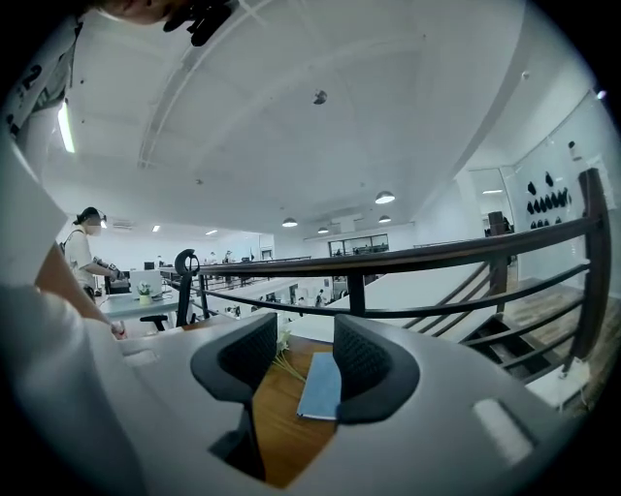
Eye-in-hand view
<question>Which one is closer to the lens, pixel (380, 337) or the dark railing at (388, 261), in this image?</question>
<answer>The nearer one is pixel (380, 337).</answer>
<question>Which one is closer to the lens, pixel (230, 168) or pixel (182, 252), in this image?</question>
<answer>The nearer one is pixel (182, 252).</answer>
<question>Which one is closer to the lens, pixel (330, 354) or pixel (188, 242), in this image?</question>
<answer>The nearer one is pixel (330, 354).</answer>
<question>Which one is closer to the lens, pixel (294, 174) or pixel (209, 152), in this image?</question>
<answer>The nearer one is pixel (209, 152).</answer>
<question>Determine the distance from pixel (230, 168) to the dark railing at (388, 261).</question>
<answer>Approximately 3.82 metres.</answer>
